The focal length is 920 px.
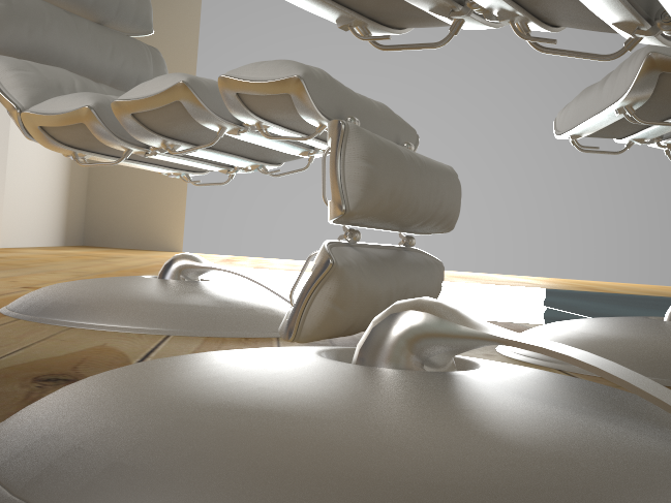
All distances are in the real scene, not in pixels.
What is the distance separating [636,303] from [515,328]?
1.84 meters

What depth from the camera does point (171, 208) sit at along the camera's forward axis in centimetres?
692

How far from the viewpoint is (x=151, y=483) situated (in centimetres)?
43

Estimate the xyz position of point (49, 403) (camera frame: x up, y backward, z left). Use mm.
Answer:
(-94, -576, 178)

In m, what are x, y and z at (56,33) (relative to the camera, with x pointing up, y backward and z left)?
(0.36, -1.50, 0.46)

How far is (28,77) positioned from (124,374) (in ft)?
2.89

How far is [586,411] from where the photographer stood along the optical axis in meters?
0.54

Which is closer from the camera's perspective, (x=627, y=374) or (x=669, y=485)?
(x=669, y=485)

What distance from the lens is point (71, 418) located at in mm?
521

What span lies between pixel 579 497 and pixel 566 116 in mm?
1186

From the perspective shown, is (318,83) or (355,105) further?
(355,105)

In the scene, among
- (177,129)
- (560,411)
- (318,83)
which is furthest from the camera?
(177,129)

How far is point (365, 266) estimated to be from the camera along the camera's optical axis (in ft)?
4.09

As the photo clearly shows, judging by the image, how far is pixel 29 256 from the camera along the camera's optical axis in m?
3.86

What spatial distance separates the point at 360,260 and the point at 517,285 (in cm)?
349

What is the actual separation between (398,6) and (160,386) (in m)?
0.41

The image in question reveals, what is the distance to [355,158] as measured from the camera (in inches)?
45.4

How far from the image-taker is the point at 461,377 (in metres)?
0.57

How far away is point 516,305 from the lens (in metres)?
2.71

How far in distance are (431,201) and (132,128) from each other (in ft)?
1.51

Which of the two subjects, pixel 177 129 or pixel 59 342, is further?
pixel 177 129

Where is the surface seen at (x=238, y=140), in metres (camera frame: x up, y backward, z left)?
(0.18, -1.45, 0.15)

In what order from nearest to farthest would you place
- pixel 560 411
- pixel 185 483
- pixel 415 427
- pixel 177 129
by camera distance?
pixel 185 483
pixel 415 427
pixel 560 411
pixel 177 129
